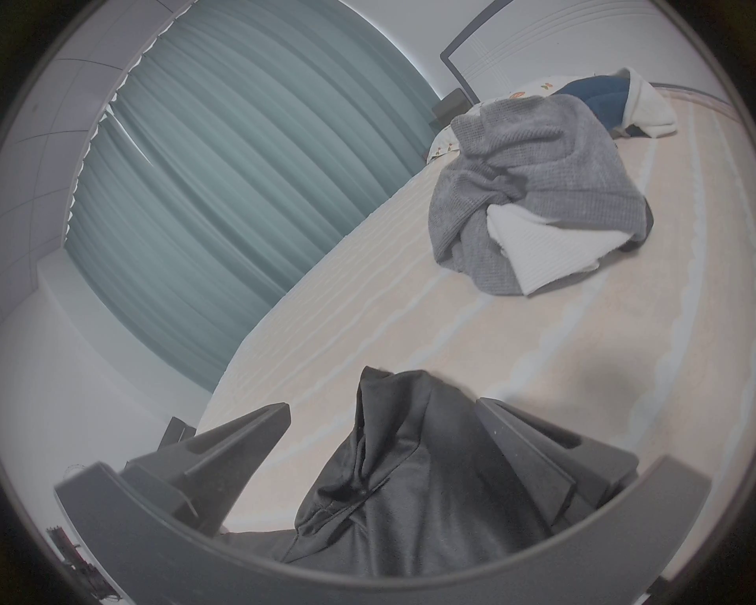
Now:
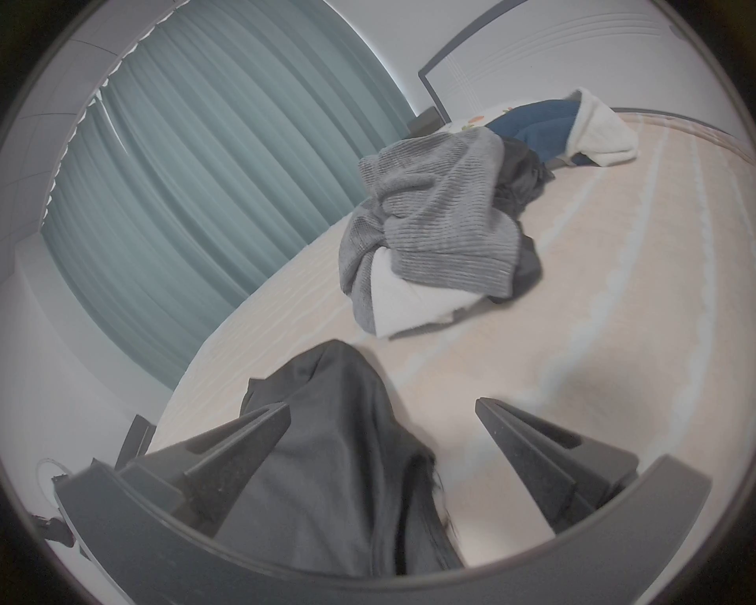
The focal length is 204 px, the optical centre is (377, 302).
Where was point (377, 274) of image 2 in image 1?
[510, 225]
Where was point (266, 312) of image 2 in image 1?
[320, 301]
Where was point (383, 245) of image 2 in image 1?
[494, 202]
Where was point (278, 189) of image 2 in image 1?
[308, 183]
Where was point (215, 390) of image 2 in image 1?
[271, 386]
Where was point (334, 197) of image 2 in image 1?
[367, 186]
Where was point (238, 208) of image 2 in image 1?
[269, 206]
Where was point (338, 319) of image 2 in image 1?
[440, 289]
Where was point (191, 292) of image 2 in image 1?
[226, 293]
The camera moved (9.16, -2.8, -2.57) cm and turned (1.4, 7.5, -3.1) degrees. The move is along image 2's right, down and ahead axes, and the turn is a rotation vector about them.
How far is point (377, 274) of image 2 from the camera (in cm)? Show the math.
Match in image 1: (510, 225)
Lens distortion: too large to triangulate
Depth ≈ 18.9 cm
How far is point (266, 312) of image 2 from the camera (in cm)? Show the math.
Match in image 1: (320, 301)
Lens distortion: too large to triangulate
Depth ≈ 52.1 cm
